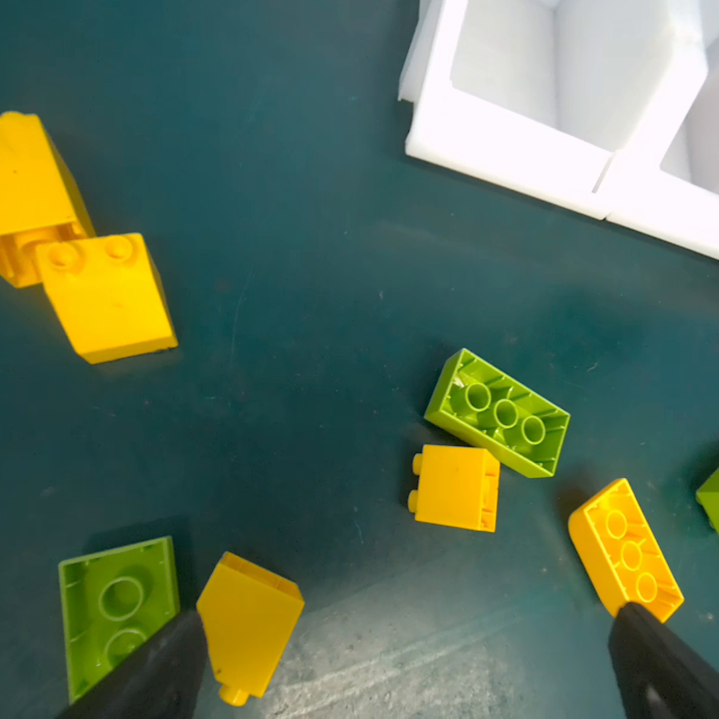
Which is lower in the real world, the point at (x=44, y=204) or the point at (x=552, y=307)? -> the point at (x=552, y=307)
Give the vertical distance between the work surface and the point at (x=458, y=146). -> approximately 32 millimeters
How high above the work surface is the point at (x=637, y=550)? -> approximately 20 millimeters
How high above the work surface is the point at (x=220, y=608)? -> approximately 27 millimeters
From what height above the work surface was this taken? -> approximately 181 millimeters
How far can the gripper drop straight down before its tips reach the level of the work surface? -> approximately 83 millimeters
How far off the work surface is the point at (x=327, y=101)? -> approximately 0 millimeters
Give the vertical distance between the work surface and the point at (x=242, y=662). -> approximately 27 millimeters
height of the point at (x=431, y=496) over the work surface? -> approximately 17 millimeters
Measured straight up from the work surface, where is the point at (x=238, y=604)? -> approximately 28 millimeters
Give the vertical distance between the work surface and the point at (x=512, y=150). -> approximately 34 millimeters
